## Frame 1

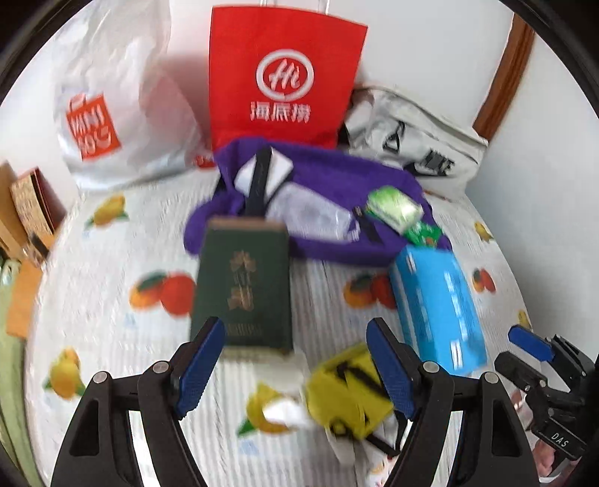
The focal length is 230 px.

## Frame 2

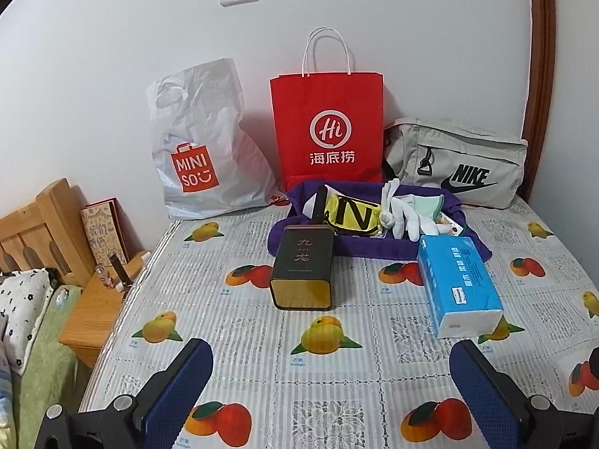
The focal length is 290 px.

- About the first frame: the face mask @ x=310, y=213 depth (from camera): 30 centimetres.
